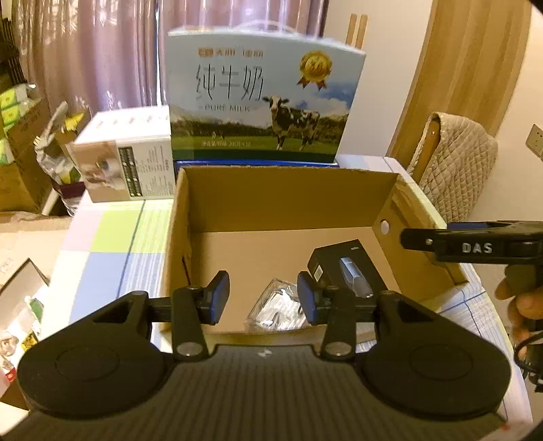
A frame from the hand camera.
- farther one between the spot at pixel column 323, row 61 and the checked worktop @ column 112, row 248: the checked worktop @ column 112, row 248
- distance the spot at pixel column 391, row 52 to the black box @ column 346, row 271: 26.5 in
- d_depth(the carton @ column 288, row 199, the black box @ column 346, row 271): 2.0 in
